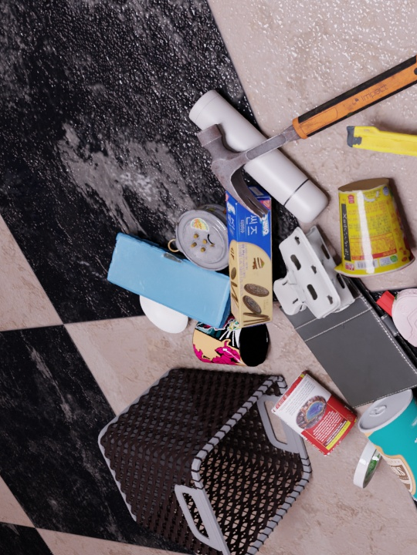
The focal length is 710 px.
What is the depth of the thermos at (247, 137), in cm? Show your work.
Edges: (197, 99), (320, 213)
Actual size across the view ≈ 23.1 cm
Size in pixels = √((320 − 197)² + (213 − 99)²) = 168 px
Depth = focal length × actual size / size in pixels = 710 × 23.1 / 168 = 97.6 cm
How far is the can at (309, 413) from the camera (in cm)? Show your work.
Edges: (287, 389), (344, 437)
Actual size across the view ≈ 12.3 cm
Size in pixels = √((344 − 287)² + (437 − 389)²) = 75 px
Depth = focal length × actual size / size in pixels = 710 × 12.3 / 75 = 116.4 cm
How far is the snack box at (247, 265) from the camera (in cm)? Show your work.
Edges: (253, 187), (259, 324)
Actual size across the view ≈ 20.5 cm
Size in pixels = √((259 − 253)² + (324 − 187)²) = 137 px
Depth = focal length × actual size / size in pixels = 710 × 20.5 / 137 = 106.2 cm
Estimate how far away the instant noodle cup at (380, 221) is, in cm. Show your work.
Edges: (375, 178), (375, 274)
Actual size across the view ≈ 12.7 cm
Size in pixels = 274 − 178 = 96 px
Depth = focal length × actual size / size in pixels = 710 × 12.7 / 96 = 93.9 cm
